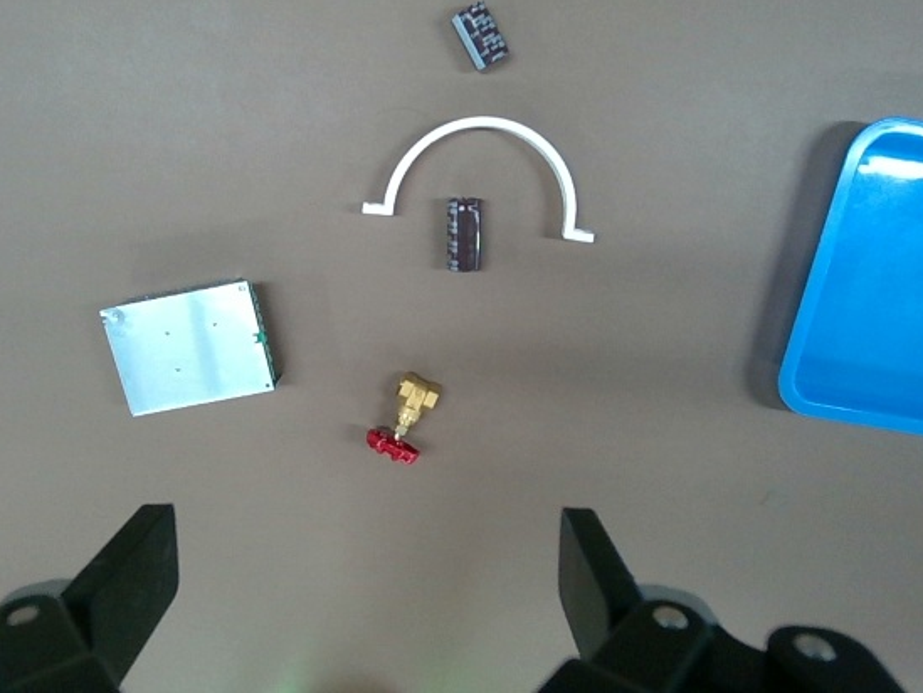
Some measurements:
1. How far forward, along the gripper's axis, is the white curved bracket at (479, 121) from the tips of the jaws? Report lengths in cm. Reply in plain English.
Along the gripper's pointing direction, the white curved bracket at (479, 121) lies ahead of the fingertips by 38.6 cm.
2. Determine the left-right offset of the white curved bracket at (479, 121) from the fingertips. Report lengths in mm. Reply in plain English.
The lateral offset of the white curved bracket at (479, 121) from the gripper fingertips is 68 mm right.
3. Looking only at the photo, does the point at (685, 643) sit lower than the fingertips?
Yes.
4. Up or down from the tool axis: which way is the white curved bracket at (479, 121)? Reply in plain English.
For pointing at the white curved bracket at (479, 121), the required vertical shift in the gripper's own frame is up.
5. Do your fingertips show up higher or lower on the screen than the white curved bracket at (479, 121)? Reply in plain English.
The fingertips are lower in the camera image.
